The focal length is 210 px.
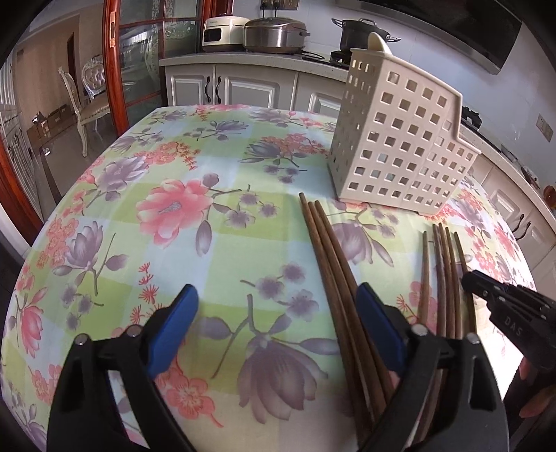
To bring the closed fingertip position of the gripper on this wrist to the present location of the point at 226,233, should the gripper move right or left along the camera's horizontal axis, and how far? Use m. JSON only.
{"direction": "left", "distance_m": 0.041}

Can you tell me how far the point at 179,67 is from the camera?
2.453ft

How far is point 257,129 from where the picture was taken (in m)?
0.306

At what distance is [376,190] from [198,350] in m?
0.204

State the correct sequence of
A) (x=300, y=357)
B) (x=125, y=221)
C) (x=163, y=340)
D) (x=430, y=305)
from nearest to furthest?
(x=163, y=340) → (x=300, y=357) → (x=430, y=305) → (x=125, y=221)

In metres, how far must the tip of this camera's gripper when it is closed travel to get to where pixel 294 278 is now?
0.024

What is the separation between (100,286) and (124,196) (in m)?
0.106

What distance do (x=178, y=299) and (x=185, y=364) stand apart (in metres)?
0.050

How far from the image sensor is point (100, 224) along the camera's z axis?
0.520 feet

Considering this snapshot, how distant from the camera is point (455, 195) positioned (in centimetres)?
27.5

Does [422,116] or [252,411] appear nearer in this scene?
[252,411]

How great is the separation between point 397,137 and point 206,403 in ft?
0.775

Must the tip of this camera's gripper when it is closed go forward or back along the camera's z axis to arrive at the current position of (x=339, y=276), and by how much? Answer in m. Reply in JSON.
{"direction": "forward", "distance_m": 0.019}

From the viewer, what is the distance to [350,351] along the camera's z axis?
11.6 centimetres

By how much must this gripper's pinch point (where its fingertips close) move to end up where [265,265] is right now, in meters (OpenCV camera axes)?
(-0.008, -0.008, 0.025)

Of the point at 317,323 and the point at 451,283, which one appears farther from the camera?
the point at 451,283

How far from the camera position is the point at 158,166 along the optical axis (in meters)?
0.223

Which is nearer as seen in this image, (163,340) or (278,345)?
(163,340)

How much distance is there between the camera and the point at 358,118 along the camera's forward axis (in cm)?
15.3

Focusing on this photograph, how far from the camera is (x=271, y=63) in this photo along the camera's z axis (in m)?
0.582

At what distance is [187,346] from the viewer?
0.361 feet

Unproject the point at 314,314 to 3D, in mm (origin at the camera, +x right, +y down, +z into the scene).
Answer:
(25, 57, 134)

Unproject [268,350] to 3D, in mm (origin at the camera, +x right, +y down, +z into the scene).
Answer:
(-5, 74, 116)

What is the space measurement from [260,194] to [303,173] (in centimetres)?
6.4

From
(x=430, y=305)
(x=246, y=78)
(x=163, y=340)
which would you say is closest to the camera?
(x=163, y=340)

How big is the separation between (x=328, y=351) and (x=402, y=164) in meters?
0.169

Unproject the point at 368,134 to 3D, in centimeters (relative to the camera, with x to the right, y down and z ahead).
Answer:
(7.4, -7.7, 15.0)
